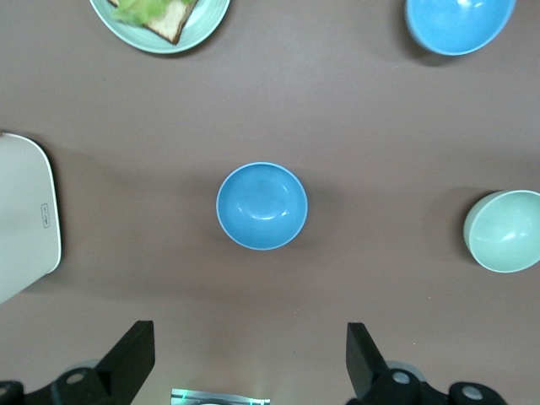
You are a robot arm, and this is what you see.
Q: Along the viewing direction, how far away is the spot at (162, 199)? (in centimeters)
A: Roughly 53.1cm.
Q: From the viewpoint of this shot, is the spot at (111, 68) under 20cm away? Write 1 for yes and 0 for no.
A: 0
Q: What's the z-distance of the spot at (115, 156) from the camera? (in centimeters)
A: Roughly 51.1cm.
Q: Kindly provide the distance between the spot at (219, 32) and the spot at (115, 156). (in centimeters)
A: Roughly 24.6cm.
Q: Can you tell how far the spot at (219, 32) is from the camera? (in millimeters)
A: Roughly 462mm.
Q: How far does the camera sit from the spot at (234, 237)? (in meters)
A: Roughly 0.504m.
